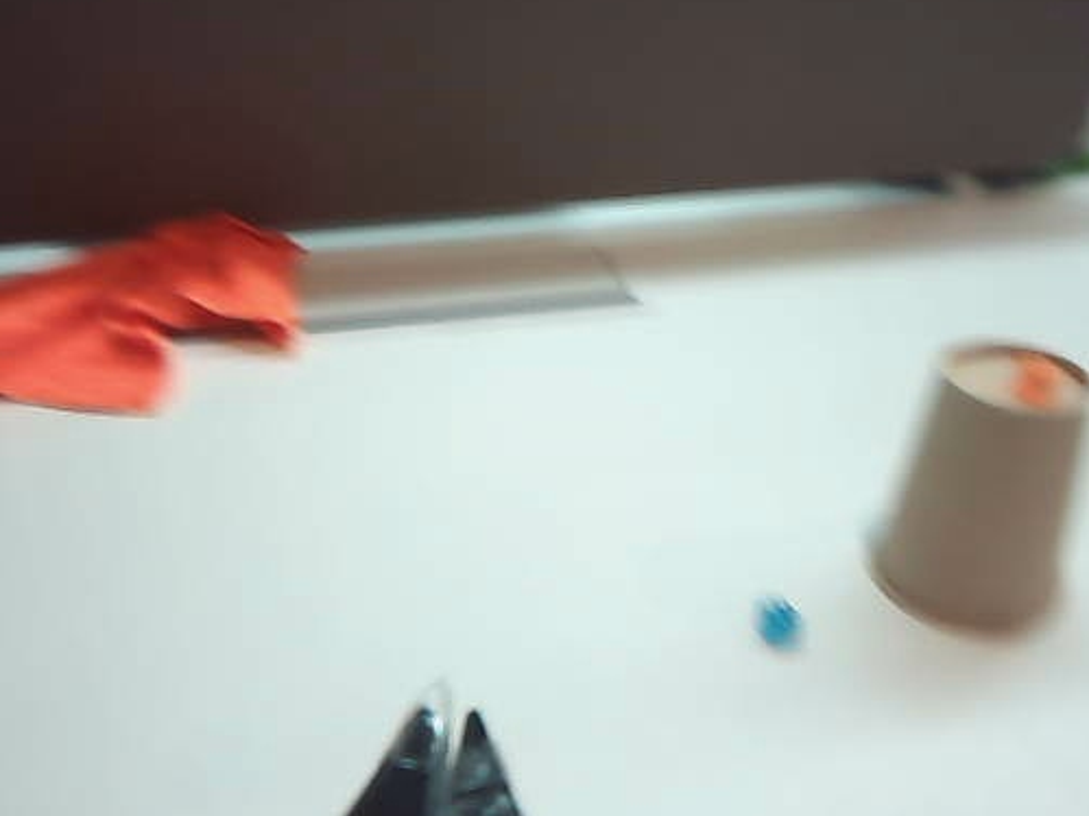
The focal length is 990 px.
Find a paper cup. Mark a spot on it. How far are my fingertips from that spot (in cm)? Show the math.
Where the fingertips would meet: pixel (443, 750), depth ≈ 9.5 cm
Paper cup: pixel (965, 557), depth ≈ 35.4 cm
Ahead = object depth − fingertip depth = 35.4 − 9.5 = 25.9 cm
Right of the fingertips ≈ 16.1 cm
Down from the fingertips ≈ 3.5 cm
Total distance = √(ahead² + right² + down²) = √(25.9² + 16.1² + 3.5²) = 30.7 cm
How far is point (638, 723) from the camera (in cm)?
33.4
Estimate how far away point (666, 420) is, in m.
0.505
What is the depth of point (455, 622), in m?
0.377
